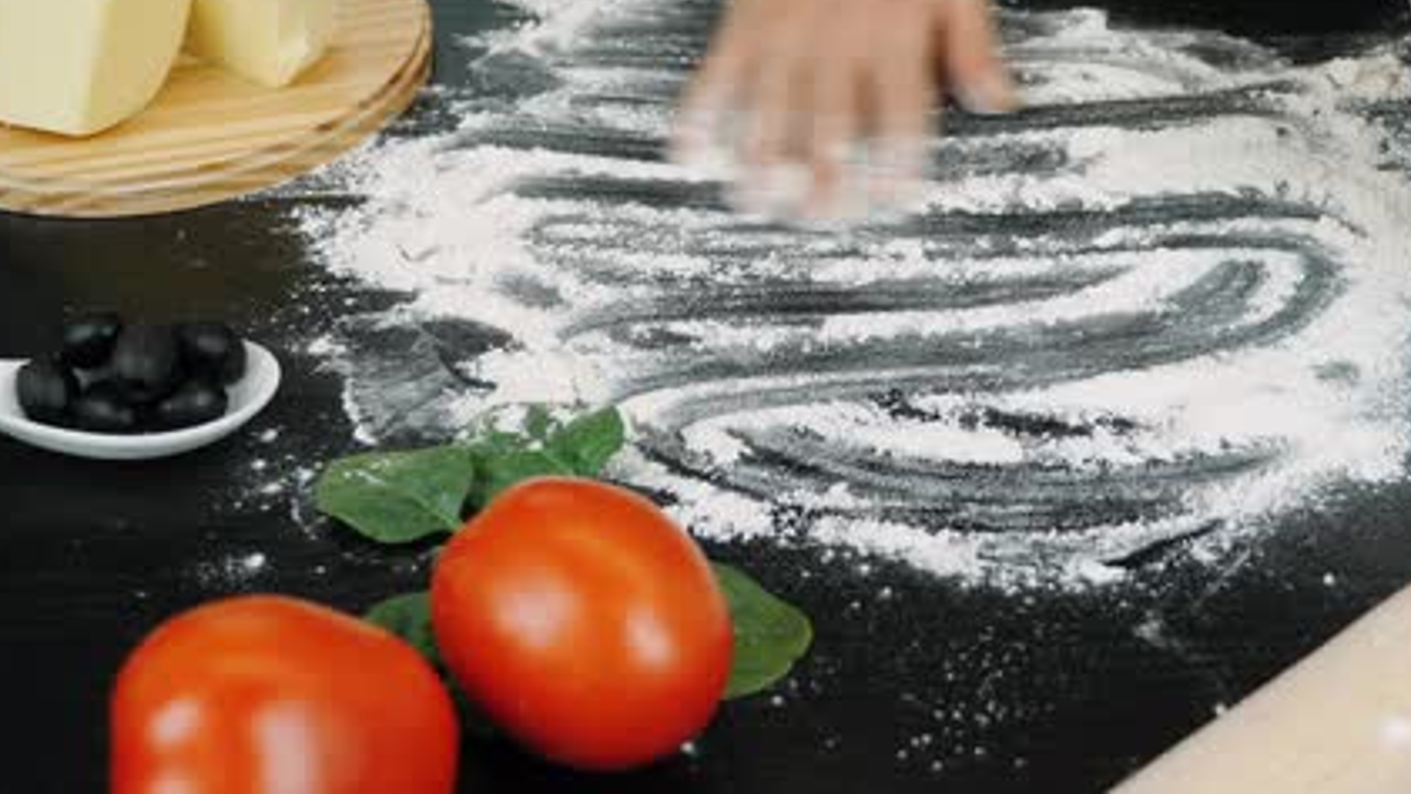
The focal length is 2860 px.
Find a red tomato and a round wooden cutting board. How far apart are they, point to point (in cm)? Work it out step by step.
Red tomato: at (584, 624), depth: about 73.7 cm
Round wooden cutting board: at (175, 125), depth: about 101.7 cm
Difference across the image: about 22.0 cm
Depth difference = 101.7 - 73.7 = 28.0 cm
Straight-line distance = sqrt(difference across the image^2 + depth difference^2) = sqrt(22.0^2 + 28.0^2) = 35.6 cm
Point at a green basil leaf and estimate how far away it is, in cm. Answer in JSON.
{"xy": [397, 490], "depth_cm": 83.8}
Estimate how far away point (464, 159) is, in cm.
101.6
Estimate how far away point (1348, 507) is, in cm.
86.4
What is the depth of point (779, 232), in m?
0.978
